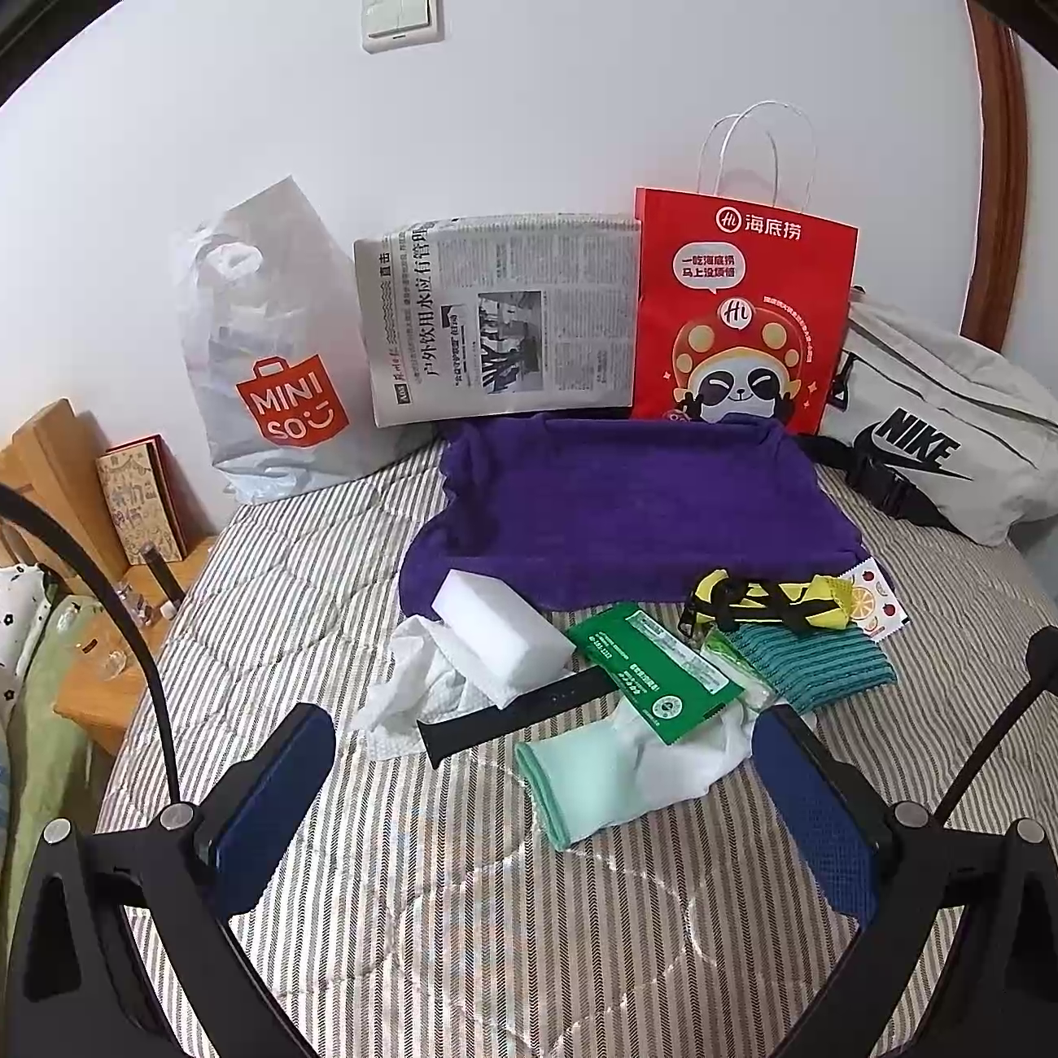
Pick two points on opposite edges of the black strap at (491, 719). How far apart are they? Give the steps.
True span ≈ 12.4 cm
Edge pixels: (426, 747), (605, 671)
Span in the image = √((605 − 426)² + (747 − 671)²) = 194 px
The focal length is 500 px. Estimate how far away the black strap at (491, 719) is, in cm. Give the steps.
Distance from the camera = focal length × true span / span in the image = 500 × 12.4 / 194 = 32.0 cm
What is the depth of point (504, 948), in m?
0.20
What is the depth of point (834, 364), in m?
0.46
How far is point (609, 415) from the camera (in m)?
0.52
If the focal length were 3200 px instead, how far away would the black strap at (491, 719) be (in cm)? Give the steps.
Distance from the camera = focal length × true span / span in the image = 3200 × 12.4 / 194 = 204.5 cm
